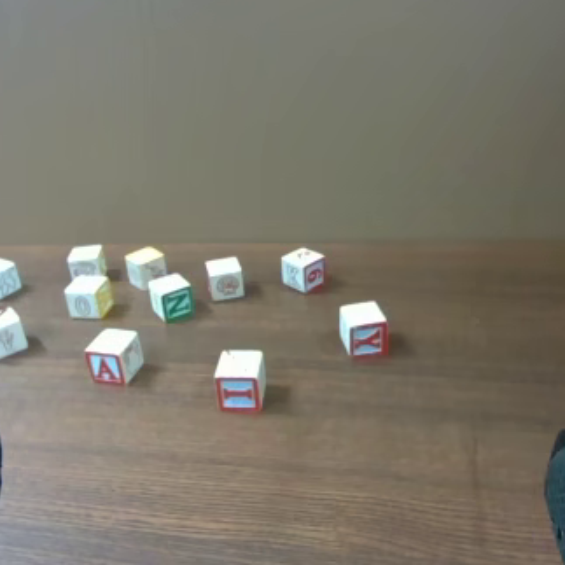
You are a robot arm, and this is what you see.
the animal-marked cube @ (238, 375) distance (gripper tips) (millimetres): 287
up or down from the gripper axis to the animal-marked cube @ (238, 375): down
